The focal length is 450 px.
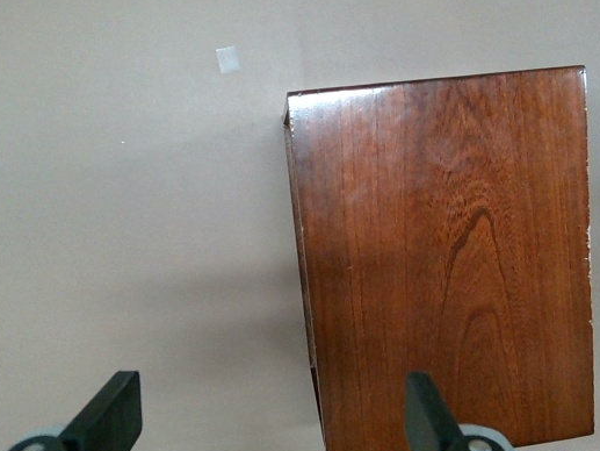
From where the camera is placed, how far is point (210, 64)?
1.809 ft

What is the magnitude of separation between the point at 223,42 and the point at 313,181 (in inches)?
11.01

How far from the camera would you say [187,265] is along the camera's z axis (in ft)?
1.922

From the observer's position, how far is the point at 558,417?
0.422m

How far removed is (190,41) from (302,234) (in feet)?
1.041

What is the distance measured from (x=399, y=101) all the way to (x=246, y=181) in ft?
0.857

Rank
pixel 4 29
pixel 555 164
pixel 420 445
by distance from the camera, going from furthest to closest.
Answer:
pixel 4 29 > pixel 555 164 > pixel 420 445

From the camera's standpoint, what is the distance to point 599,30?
0.577m

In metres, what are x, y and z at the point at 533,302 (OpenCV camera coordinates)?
(0.209, 0.069, 0.403)

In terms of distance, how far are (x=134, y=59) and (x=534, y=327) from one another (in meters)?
0.528

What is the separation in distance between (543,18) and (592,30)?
6.9cm

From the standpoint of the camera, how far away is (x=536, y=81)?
37.3cm

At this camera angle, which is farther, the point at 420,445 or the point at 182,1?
the point at 182,1

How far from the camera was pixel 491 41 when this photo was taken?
57.0cm

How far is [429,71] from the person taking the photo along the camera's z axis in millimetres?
571

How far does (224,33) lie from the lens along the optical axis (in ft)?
1.795

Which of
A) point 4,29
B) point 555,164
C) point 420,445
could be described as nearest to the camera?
point 420,445

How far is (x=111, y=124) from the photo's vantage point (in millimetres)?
554

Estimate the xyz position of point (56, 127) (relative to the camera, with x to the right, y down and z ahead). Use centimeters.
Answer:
(-30.1, -12.1, 55.0)

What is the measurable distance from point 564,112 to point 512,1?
0.270 metres

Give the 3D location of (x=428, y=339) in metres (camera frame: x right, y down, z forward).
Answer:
(0.114, 0.101, 0.401)

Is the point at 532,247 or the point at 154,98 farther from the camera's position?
the point at 154,98

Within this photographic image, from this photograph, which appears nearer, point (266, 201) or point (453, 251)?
point (453, 251)
